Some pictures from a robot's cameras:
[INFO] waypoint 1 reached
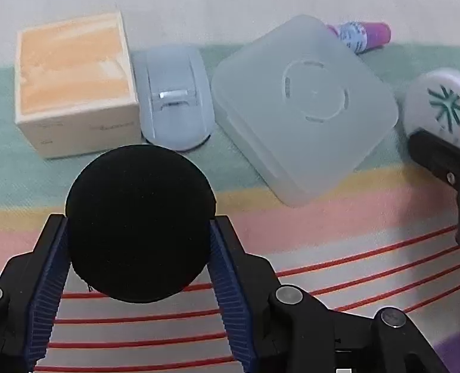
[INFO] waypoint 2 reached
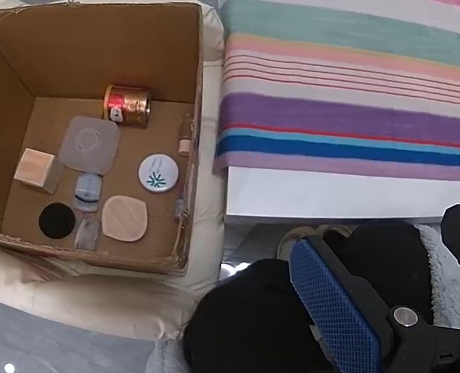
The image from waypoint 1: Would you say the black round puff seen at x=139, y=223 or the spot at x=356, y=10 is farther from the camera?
The spot at x=356, y=10.
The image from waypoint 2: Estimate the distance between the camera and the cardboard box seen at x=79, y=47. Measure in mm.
427 millimeters.
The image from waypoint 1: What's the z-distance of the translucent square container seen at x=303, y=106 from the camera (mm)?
170 millimeters.
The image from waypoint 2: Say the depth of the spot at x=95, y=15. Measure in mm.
372 millimeters.
